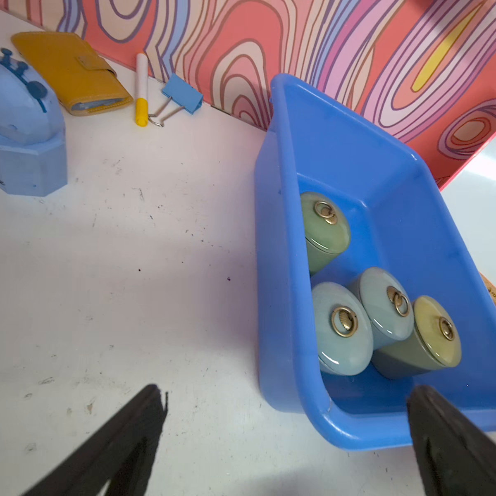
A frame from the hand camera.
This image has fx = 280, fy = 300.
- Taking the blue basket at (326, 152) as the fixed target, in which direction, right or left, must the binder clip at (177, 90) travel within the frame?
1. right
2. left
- 1
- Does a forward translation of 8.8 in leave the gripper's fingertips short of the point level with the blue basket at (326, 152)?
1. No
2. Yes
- 2
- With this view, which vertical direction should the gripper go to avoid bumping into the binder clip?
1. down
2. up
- 1
